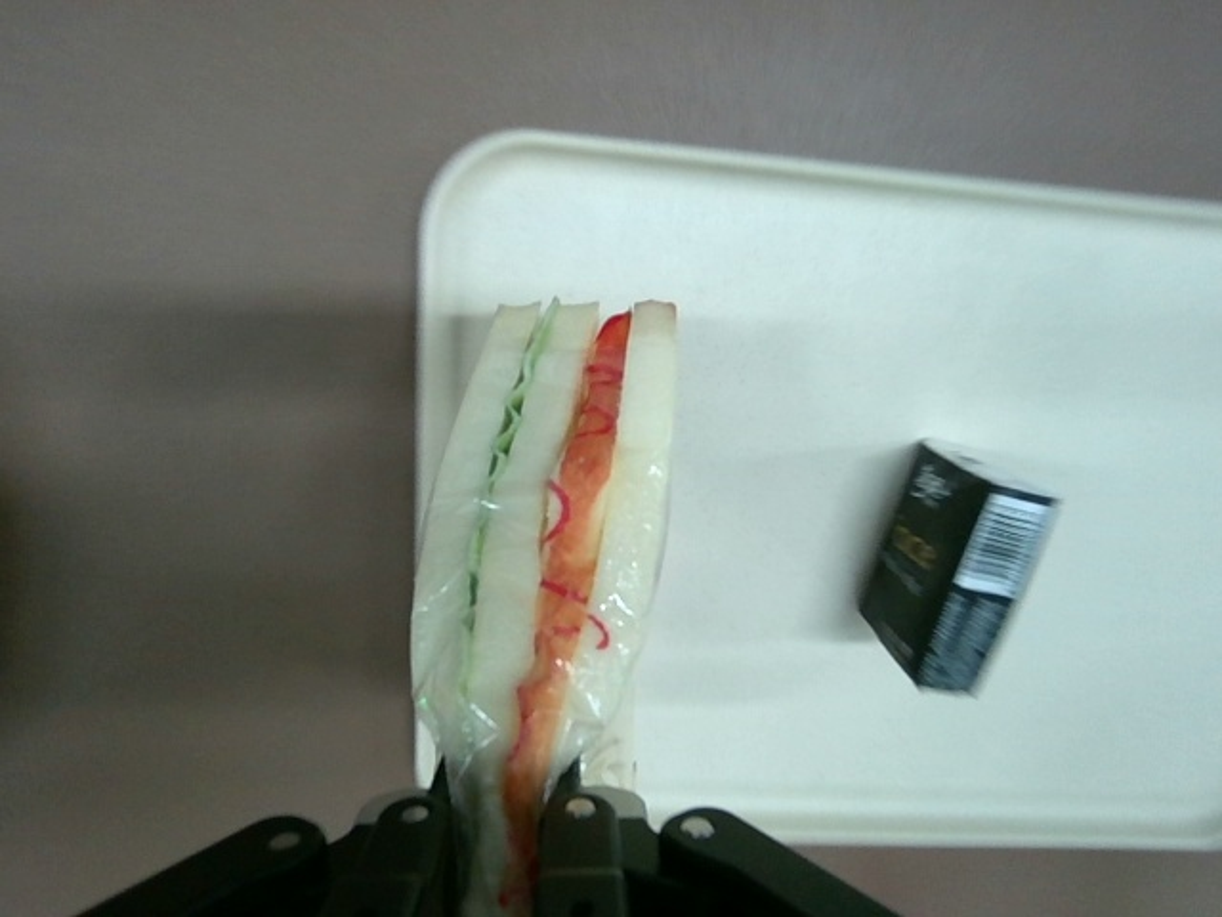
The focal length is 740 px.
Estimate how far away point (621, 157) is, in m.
0.246
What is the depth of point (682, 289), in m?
0.259
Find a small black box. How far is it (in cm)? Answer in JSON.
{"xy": [953, 562], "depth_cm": 23.9}
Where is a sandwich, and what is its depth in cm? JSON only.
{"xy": [543, 595], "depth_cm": 13.7}
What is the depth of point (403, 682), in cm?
29.7
